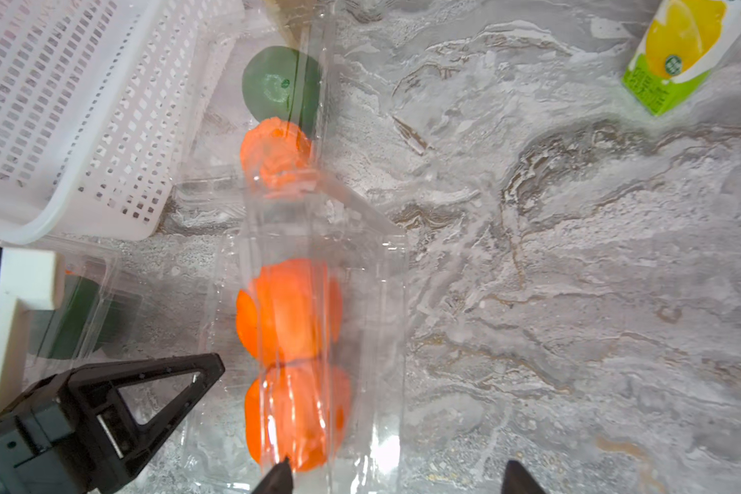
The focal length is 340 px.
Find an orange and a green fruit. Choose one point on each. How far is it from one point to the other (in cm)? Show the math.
Orange: at (306, 392), depth ~ 22.0 cm
Green fruit: at (279, 92), depth ~ 28.7 cm
Difference across the image ~ 22.1 cm
Depth difference = 28.7 - 22.0 = 6.7 cm
Straight-line distance = sqrt(difference across the image**2 + depth difference**2) = sqrt(22.1**2 + 6.7**2) = 23.1 cm
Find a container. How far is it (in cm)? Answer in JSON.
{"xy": [48, 126], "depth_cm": 40.5}
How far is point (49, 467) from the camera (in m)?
0.160
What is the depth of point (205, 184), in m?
0.360
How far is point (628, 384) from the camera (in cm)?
23.1
